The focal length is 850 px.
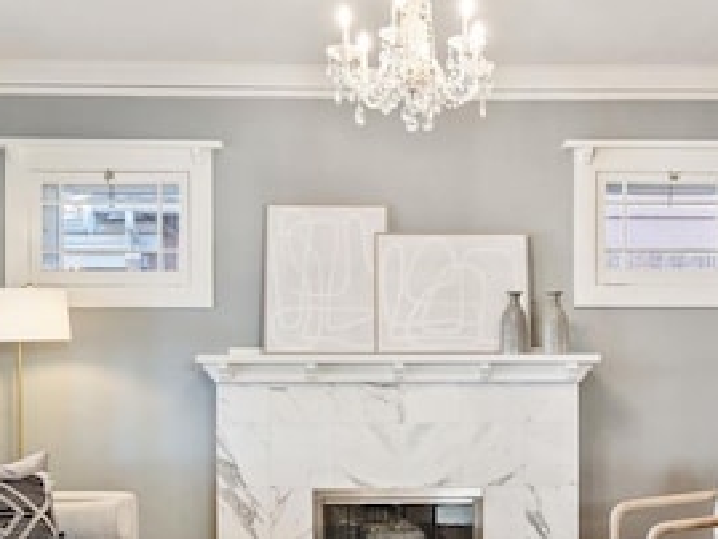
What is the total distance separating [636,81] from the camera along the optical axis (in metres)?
4.78

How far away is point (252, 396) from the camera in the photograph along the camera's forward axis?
14.3 ft

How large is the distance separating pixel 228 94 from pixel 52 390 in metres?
1.88

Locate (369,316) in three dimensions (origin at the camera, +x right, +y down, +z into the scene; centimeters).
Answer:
(6, 27, 465)

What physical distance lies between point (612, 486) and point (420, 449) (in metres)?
1.17

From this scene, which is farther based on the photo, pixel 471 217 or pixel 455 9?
pixel 471 217

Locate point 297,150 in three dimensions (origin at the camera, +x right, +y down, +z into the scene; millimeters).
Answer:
(-330, -637, 4853)

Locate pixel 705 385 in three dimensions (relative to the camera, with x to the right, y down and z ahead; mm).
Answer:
(1953, 656, 4664)

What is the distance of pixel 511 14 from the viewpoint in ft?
13.3

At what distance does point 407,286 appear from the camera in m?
4.67

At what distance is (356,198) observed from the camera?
15.8ft

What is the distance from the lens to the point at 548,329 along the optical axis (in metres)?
4.51

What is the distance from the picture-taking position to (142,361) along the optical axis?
472cm

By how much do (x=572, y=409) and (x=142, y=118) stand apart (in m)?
2.80

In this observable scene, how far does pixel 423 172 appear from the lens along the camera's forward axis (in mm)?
4823

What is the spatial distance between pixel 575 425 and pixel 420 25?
2340mm

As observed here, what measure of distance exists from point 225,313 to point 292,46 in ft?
4.73

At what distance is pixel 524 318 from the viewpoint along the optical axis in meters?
4.53

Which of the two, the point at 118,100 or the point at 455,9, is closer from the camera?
the point at 455,9

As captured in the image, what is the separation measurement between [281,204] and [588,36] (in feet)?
5.95

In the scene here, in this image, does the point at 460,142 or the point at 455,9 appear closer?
the point at 455,9
